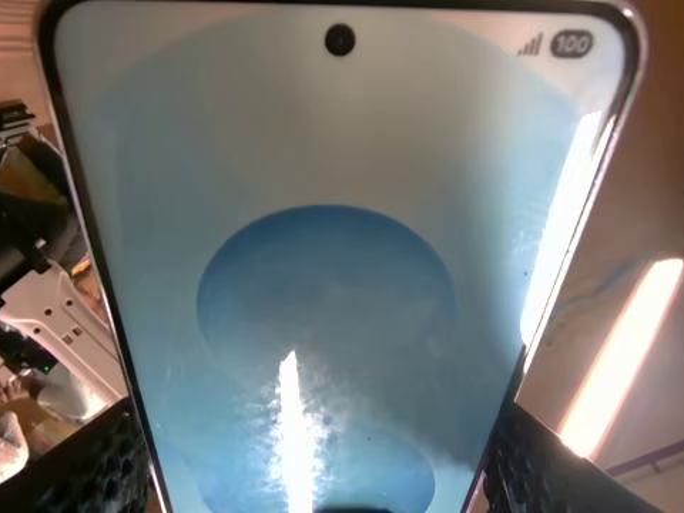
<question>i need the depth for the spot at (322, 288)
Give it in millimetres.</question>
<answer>About 75 mm.</answer>
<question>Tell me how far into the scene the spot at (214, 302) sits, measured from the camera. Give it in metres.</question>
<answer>About 0.075 m.</answer>
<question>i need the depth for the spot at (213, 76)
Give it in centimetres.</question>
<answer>About 6.1 cm.</answer>
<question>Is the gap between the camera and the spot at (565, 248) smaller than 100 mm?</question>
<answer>Yes.</answer>
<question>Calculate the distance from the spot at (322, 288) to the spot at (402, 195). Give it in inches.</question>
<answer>About 0.8 in.</answer>
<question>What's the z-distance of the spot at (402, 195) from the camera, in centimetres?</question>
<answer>About 6.9 cm.</answer>
